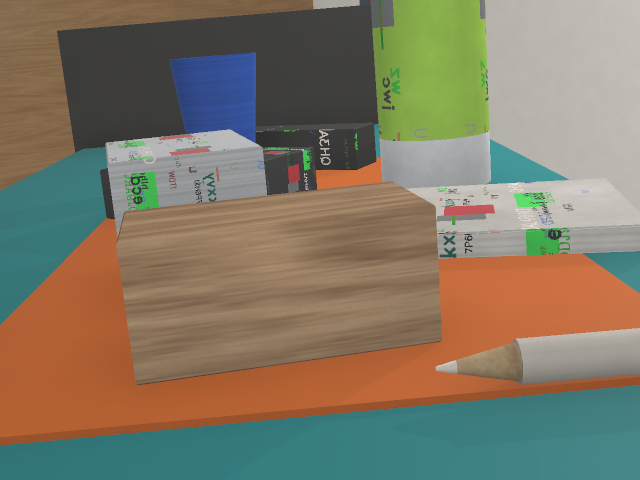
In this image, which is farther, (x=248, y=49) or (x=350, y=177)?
(x=248, y=49)

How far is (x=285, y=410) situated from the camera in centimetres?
28.5

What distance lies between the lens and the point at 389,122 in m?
0.651

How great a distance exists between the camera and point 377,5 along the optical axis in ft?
2.086

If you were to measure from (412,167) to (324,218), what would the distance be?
1.116 ft

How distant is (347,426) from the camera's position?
27.6cm

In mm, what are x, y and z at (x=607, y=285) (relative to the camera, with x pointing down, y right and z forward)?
(21, 133, 388)

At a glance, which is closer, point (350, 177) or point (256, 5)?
point (350, 177)

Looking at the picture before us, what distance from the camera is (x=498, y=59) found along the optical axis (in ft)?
11.009

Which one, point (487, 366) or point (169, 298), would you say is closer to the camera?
point (487, 366)

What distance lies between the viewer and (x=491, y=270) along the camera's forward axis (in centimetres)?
42.7

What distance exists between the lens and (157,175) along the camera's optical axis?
0.389 m

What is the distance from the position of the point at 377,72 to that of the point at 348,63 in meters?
0.531

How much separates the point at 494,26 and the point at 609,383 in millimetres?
3234

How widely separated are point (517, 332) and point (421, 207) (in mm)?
67

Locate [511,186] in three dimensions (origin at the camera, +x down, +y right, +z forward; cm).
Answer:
(-3.6, 13.0, 56.7)

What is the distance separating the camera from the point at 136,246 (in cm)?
30.5
